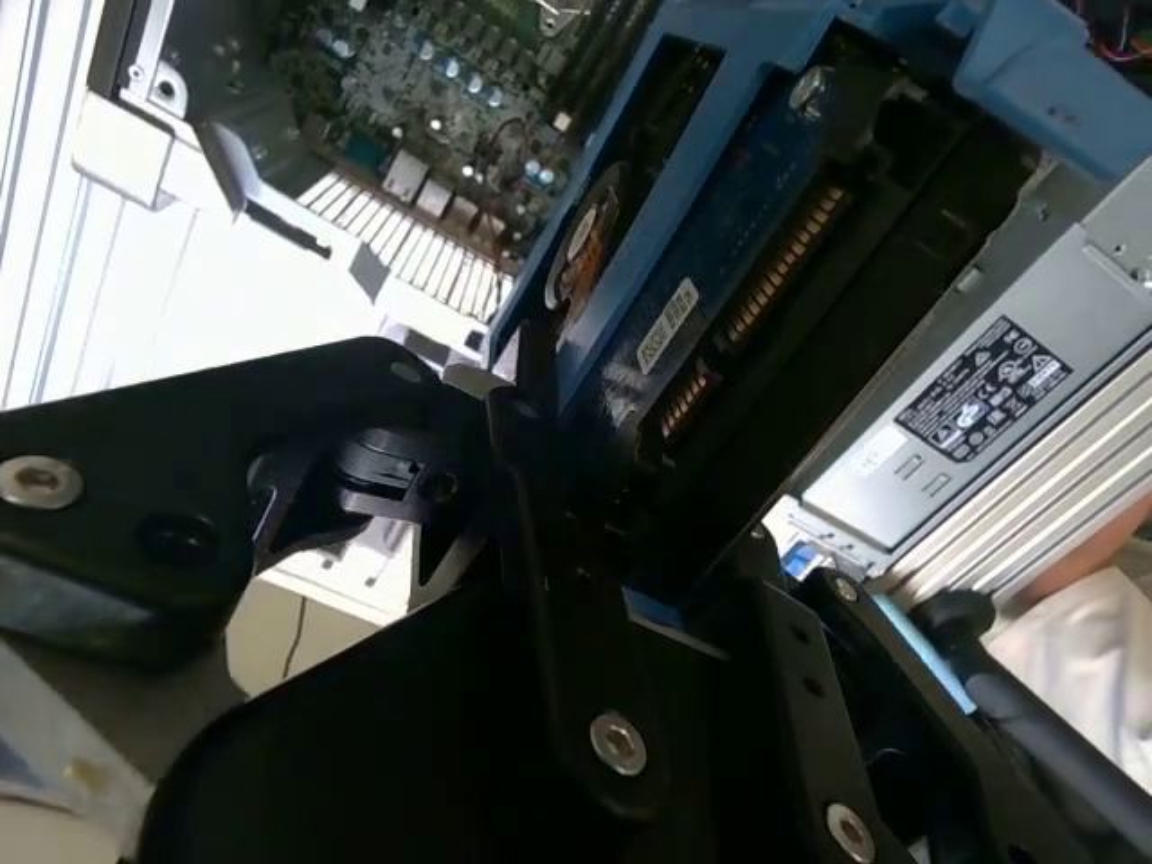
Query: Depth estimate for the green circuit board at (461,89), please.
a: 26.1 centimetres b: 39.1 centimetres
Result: b
